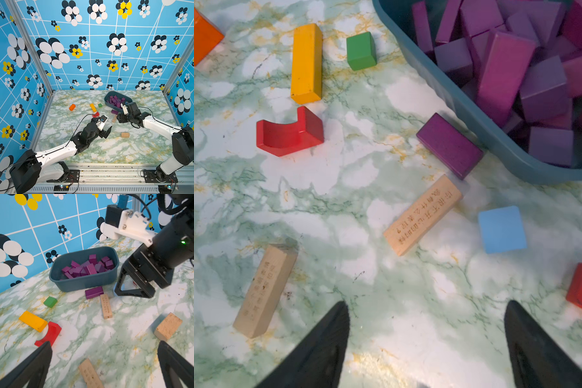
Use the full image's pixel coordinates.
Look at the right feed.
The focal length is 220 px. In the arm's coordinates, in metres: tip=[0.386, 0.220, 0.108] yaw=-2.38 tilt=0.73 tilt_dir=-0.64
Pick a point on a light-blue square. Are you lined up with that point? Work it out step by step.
Light-blue square: pixel (502, 230)
Spot straight below the gripper: (438, 282)
Offset right in the image ≈ 0.050 m
Offset up in the image ≈ 0.039 m
Image right, in the arm's axes = (cos(yaw), sin(yaw)) = (cos(-2.38), sin(-2.38)) = (-0.724, -0.690)
Image up, in the arm's axes = (-sin(yaw), cos(yaw)) = (0.690, -0.724)
Move = offset right × image right + offset up × image up = 0.050 × (-0.724, -0.690) + 0.039 × (0.690, -0.724) = (-0.009, -0.063) m
Target = tip + move = (0.386, 0.220) + (-0.009, -0.063) = (0.377, 0.157) m
Length of the move = √((-0.009)² + (-0.063)²) = 0.064 m
Lined up (within 0.02 m)? 0.064 ≥ 0.02, so no
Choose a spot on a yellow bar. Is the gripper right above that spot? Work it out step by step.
Yellow bar: pixel (306, 64)
Spot straight below the gripper: (438, 282)
Offset right in the image ≈ -0.147 m
Offset up in the image ≈ 0.215 m
Image right, in the arm's axes = (cos(yaw), sin(yaw)) = (cos(-2.38), sin(-2.38)) = (-0.724, -0.690)
Image up, in the arm's axes = (-sin(yaw), cos(yaw)) = (0.690, -0.724)
Move = offset right × image right + offset up × image up = -0.147 × (-0.724, -0.690) + 0.215 × (0.690, -0.724) = (0.255, -0.054) m
Target = tip + move = (0.386, 0.220) + (0.255, -0.054) = (0.641, 0.166) m
Length of the move = √(0.255² + (-0.054)²) = 0.261 m
Lined up (within 0.02 m)? 0.261 ≥ 0.02, so no
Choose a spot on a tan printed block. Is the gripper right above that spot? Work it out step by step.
Tan printed block: pixel (422, 215)
Spot straight below the gripper: (438, 282)
Offset right in the image ≈ -0.013 m
Offset up in the image ≈ 0.053 m
Image right, in the arm's axes = (cos(yaw), sin(yaw)) = (cos(-2.38), sin(-2.38)) = (-0.724, -0.690)
Image up, in the arm's axes = (-sin(yaw), cos(yaw)) = (0.690, -0.724)
Move = offset right × image right + offset up × image up = -0.013 × (-0.724, -0.690) + 0.053 × (0.690, -0.724) = (0.046, -0.029) m
Target = tip + move = (0.386, 0.220) + (0.046, -0.029) = (0.432, 0.191) m
Length of the move = √(0.046² + (-0.029)²) = 0.054 m
Lined up (within 0.02 m)? 0.054 ≥ 0.02, so no
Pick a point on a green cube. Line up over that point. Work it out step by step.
Green cube: pixel (361, 50)
Spot straight below the gripper: (438, 282)
Offset right in the image ≈ -0.082 m
Offset up in the image ≈ 0.222 m
Image right, in the arm's axes = (cos(yaw), sin(yaw)) = (cos(-2.38), sin(-2.38)) = (-0.724, -0.690)
Image up, in the arm's axes = (-sin(yaw), cos(yaw)) = (0.690, -0.724)
Move = offset right × image right + offset up × image up = -0.082 × (-0.724, -0.690) + 0.222 × (0.690, -0.724) = (0.213, -0.104) m
Target = tip + move = (0.386, 0.220) + (0.213, -0.104) = (0.599, 0.116) m
Length of the move = √(0.213² + (-0.104)²) = 0.237 m
Lined up already (within 0.02 m)? 0.237 ≥ 0.02, so no
